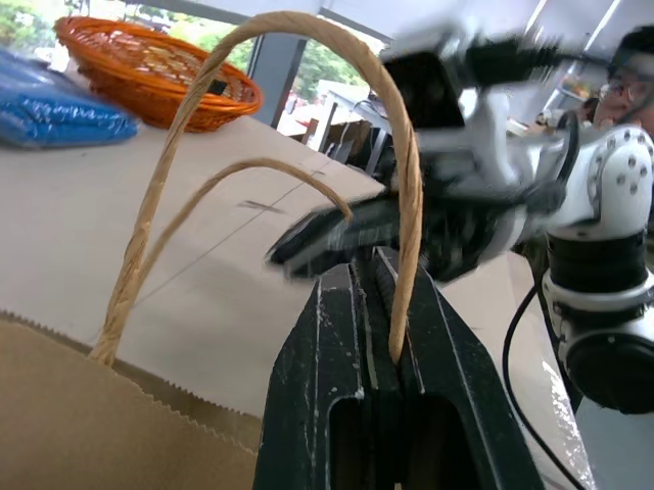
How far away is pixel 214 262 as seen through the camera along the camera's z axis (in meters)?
0.369

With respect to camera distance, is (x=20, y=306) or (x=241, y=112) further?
(x=241, y=112)

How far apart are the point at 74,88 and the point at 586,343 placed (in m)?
0.564

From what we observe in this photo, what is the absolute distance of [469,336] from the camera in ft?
0.212

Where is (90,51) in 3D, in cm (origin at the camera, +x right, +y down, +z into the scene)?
(-28.7, -23.6, 48.3)

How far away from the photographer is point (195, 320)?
305 mm

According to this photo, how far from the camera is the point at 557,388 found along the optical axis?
16.27 inches

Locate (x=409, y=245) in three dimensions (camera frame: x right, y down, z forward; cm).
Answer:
(1.3, 0.0, 6.5)

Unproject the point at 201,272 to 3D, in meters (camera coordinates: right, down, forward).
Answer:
(-0.110, 0.023, 0.353)

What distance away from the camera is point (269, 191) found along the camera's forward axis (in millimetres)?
528

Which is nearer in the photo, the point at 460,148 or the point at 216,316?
the point at 460,148

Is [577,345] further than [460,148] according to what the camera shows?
Yes

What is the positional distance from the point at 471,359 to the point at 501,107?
16.1 centimetres

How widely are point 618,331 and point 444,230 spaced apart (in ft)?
0.572

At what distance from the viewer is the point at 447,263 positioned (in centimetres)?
19.7

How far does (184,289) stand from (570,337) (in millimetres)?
298

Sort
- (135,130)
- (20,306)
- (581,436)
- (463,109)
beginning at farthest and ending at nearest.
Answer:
(135,130), (581,436), (20,306), (463,109)

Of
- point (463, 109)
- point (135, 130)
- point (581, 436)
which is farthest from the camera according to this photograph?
point (135, 130)

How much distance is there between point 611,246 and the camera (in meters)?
0.260

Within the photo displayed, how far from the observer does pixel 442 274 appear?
202 mm

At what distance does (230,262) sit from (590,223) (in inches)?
11.33

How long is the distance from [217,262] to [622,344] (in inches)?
12.56

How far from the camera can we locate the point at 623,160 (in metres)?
0.240
